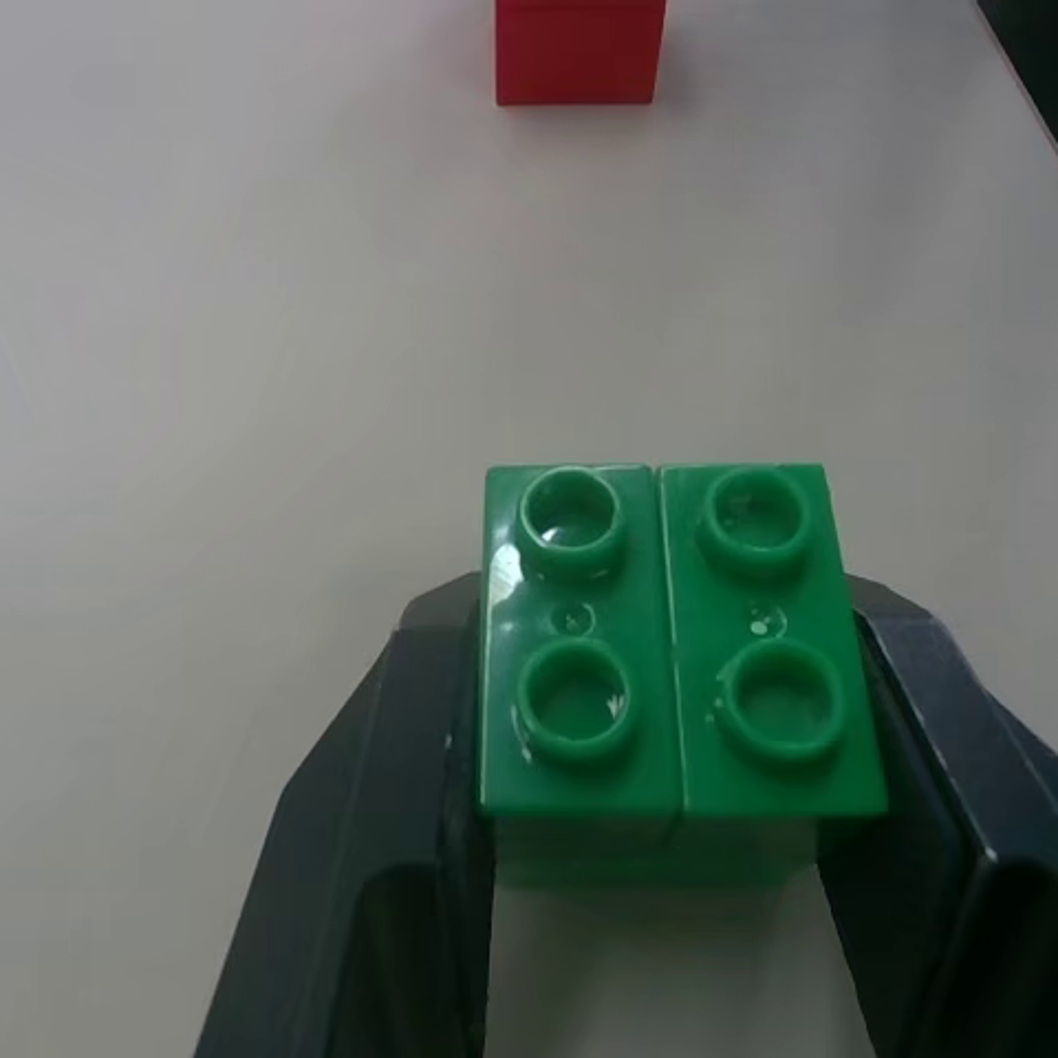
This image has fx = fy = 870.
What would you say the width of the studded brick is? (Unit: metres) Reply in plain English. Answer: Best guess: 0.032 meters.
